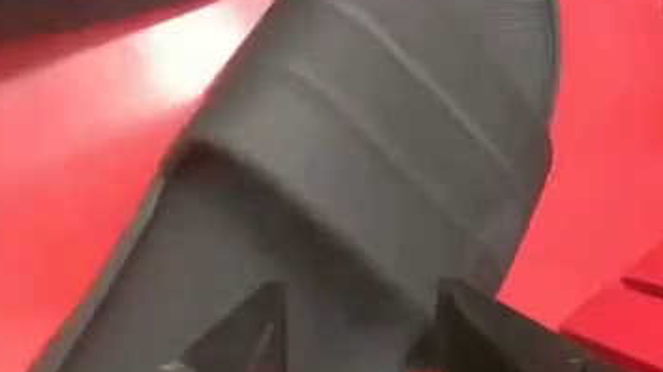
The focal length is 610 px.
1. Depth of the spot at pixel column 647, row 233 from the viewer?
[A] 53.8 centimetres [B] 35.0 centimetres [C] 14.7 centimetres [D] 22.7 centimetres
[D] 22.7 centimetres
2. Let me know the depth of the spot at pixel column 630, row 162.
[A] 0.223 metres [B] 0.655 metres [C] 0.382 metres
[A] 0.223 metres
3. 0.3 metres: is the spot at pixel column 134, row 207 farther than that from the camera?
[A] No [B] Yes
[A] No
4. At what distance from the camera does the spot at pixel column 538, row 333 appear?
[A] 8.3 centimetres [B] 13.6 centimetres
[A] 8.3 centimetres
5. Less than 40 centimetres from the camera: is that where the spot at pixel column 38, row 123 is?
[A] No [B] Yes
[B] Yes
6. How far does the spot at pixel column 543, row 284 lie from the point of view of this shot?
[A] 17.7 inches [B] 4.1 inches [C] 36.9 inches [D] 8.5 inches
[D] 8.5 inches
